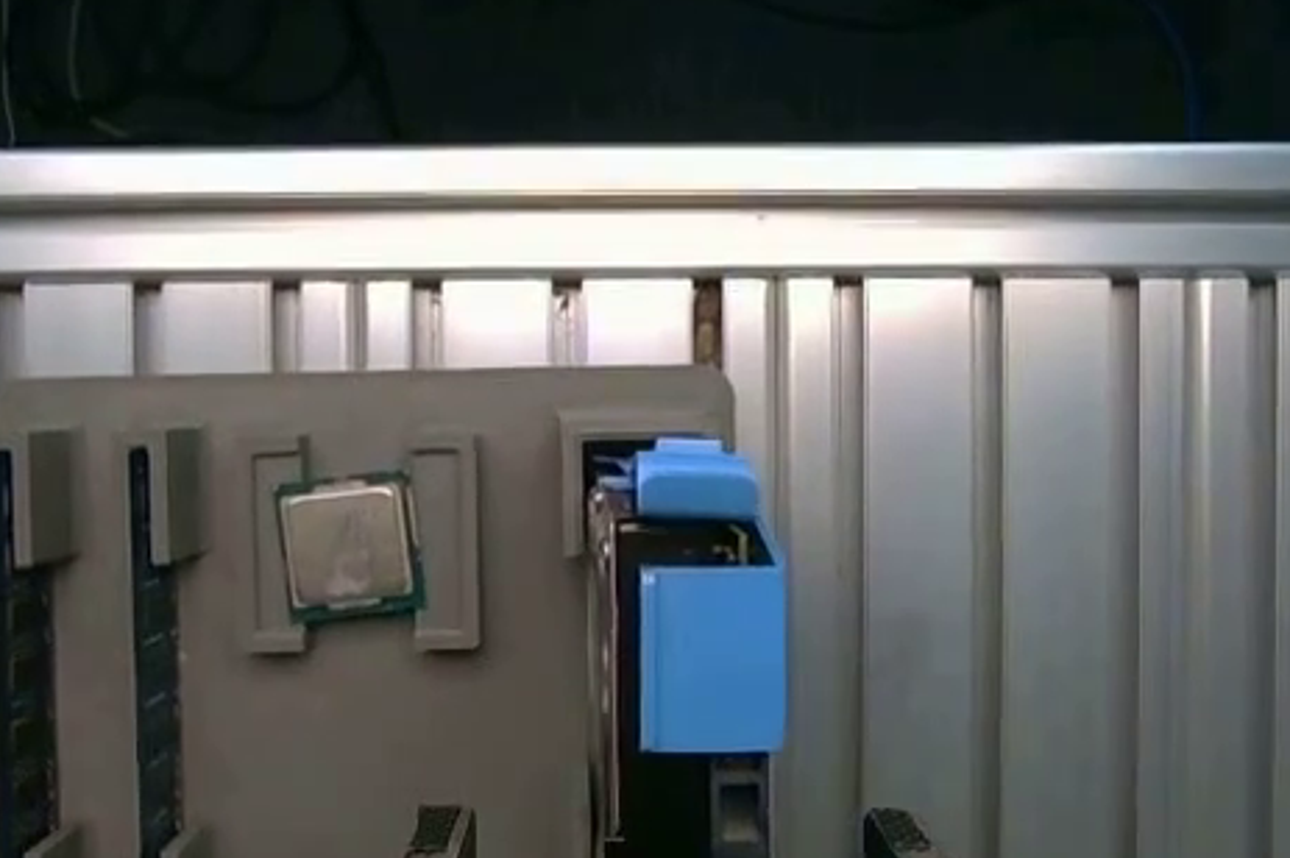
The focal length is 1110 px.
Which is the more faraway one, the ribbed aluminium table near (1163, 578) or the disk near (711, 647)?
ribbed aluminium table

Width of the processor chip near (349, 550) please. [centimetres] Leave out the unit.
3.6

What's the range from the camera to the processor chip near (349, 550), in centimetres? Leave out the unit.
29.3

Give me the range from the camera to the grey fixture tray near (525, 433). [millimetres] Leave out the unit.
305

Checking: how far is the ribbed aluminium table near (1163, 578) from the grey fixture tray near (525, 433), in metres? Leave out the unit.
0.188

